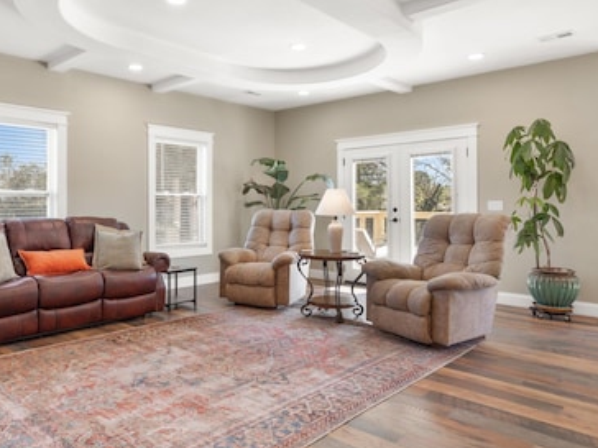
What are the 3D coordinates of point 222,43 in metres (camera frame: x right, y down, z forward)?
(-0.79, -1.84, 4.81)

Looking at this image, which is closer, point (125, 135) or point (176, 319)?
point (176, 319)

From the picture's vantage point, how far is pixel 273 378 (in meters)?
3.24

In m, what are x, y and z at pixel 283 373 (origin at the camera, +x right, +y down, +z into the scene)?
(-0.12, 1.01, 3.33)

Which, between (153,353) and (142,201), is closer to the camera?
(153,353)

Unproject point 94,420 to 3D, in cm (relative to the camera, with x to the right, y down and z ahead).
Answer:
(-109, 104, 252)

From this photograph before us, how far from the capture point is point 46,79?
5094mm

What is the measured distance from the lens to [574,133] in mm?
5471

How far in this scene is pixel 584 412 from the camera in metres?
2.89

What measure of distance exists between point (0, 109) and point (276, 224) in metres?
3.33

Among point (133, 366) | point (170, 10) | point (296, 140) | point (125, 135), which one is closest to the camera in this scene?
point (133, 366)

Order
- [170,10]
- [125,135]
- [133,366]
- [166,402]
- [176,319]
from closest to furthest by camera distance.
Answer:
[166,402], [133,366], [170,10], [176,319], [125,135]

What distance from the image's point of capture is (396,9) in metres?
3.90

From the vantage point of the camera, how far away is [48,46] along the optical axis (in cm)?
456

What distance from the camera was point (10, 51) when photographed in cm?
465

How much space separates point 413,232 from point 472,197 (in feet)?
2.84

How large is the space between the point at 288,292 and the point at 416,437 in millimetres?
2893

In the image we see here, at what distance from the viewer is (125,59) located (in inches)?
189

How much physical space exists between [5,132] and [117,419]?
148 inches

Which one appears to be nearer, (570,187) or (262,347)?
(262,347)

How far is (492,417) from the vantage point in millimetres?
2771

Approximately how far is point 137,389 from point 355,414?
1.32 m

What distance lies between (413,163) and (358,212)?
104 cm
